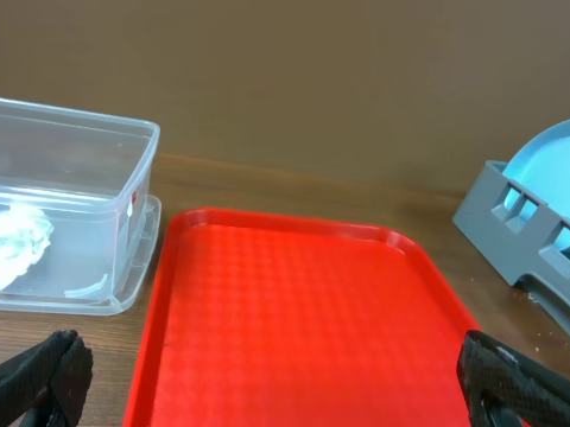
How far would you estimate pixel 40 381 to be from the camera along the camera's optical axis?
7.5 cm

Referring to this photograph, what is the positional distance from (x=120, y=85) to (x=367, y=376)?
1.611 ft

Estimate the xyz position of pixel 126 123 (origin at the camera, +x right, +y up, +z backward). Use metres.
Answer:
(-0.162, 0.092, -0.389)

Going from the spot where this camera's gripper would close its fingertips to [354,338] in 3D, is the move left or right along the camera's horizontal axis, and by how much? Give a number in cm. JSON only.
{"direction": "right", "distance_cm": 6.4}

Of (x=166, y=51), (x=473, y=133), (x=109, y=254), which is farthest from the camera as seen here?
(x=473, y=133)

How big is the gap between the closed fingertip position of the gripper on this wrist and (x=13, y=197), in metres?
0.225

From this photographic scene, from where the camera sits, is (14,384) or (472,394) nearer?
(14,384)

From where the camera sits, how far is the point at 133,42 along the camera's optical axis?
515 millimetres

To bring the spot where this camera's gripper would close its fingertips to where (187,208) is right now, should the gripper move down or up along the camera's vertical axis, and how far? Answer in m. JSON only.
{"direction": "up", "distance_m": 0.040}

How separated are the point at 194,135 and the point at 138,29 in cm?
16.1

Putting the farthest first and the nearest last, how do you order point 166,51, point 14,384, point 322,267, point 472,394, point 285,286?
point 166,51 → point 322,267 → point 285,286 → point 472,394 → point 14,384

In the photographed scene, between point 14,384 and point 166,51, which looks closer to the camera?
point 14,384

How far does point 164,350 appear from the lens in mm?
289

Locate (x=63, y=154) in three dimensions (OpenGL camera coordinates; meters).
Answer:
(-0.240, 0.064, -0.409)

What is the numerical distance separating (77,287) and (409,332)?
0.963 feet

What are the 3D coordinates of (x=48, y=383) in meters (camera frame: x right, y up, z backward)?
(-0.049, -0.035, -0.078)

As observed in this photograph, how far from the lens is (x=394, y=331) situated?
359 mm

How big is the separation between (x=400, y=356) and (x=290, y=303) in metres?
0.107

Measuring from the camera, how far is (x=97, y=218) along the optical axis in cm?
25.9

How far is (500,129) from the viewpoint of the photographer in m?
0.646

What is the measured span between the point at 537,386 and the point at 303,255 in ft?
1.206

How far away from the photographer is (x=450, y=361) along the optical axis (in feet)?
1.121

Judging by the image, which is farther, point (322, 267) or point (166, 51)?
point (166, 51)

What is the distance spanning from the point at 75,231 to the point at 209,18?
0.372 metres

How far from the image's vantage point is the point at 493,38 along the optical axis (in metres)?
0.570

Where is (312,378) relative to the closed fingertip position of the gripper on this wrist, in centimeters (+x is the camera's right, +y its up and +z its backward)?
(2.5, -9.4, -20.1)

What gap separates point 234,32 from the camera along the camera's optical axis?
0.524 metres
